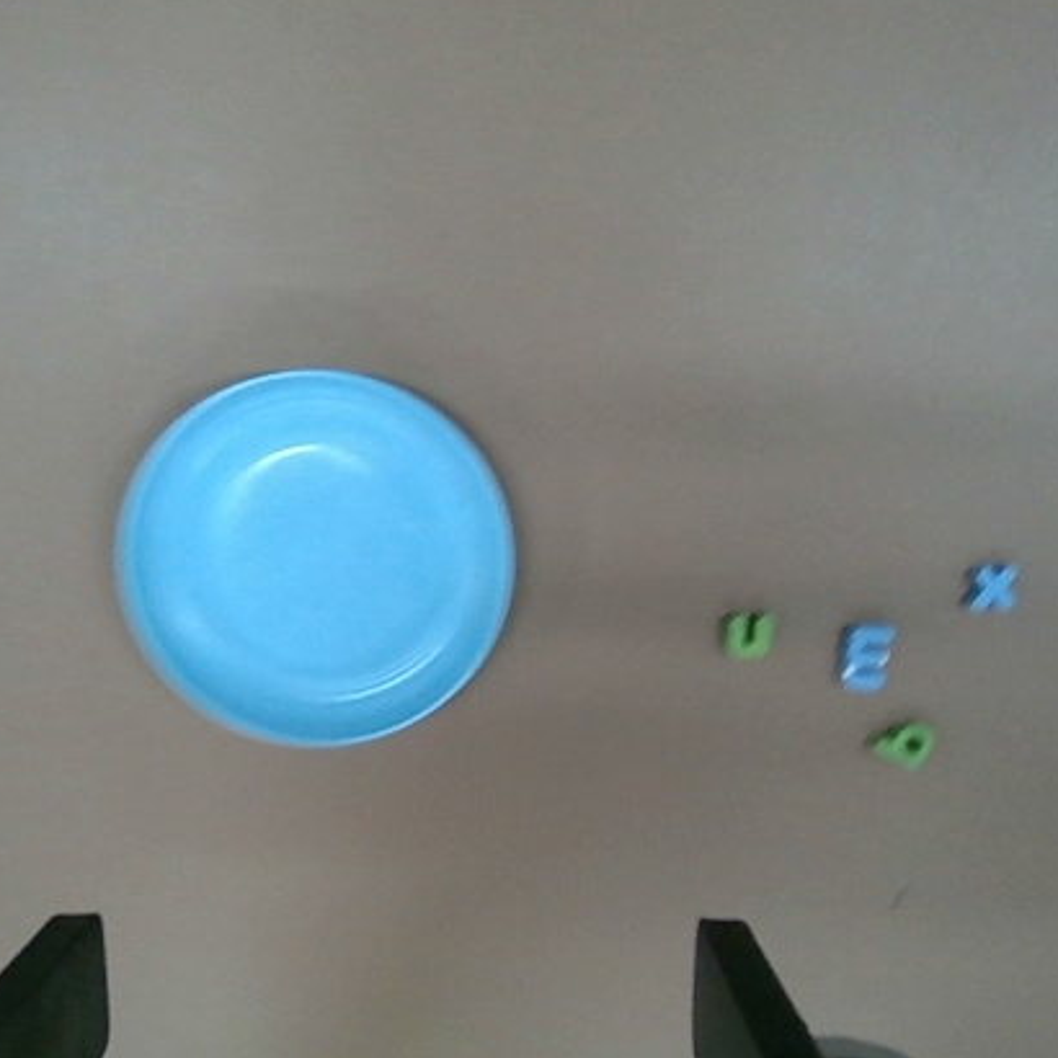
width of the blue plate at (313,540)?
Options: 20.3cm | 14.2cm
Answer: 20.3cm
